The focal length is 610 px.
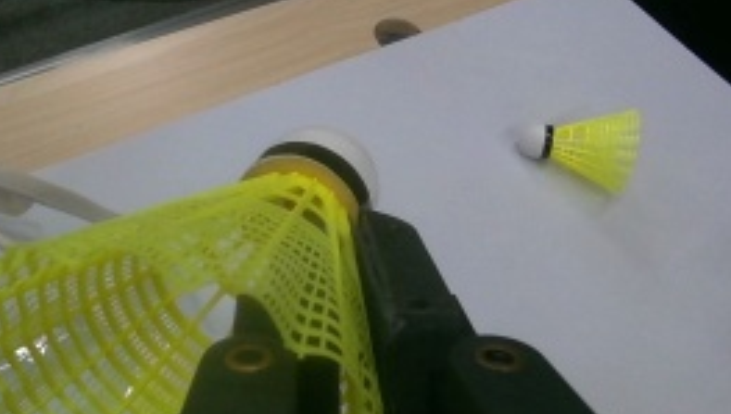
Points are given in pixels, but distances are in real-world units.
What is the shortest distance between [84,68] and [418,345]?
47.1 cm

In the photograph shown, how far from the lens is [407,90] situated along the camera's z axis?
51.4 cm

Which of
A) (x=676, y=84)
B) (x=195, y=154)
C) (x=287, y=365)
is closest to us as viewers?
(x=287, y=365)

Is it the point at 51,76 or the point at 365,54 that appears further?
the point at 365,54

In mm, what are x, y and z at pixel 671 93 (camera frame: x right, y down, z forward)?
(277, -104, 599)

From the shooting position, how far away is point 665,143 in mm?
560

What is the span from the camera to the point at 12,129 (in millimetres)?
417

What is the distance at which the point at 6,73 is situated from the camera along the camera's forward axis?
4.032ft

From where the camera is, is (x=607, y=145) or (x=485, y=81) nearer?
(x=607, y=145)

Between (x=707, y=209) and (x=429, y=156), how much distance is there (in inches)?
9.21

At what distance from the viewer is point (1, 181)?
21.2 centimetres

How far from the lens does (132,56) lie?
48.3 centimetres

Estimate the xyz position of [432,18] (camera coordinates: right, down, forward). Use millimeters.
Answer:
(62, -184, 609)

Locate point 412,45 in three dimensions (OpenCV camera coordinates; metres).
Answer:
(0.039, -0.141, 0.546)

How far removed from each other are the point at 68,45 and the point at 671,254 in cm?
129.3

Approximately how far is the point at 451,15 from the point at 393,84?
0.15 metres

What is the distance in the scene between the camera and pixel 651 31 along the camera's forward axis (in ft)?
2.11

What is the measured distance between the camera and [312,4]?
575mm

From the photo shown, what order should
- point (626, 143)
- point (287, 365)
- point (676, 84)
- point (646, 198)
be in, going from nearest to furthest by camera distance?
point (287, 365), point (626, 143), point (646, 198), point (676, 84)

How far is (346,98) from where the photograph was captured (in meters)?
0.49

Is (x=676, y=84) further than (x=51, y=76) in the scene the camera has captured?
Yes

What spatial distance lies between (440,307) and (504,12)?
0.57 metres

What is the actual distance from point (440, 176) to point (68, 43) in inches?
46.26
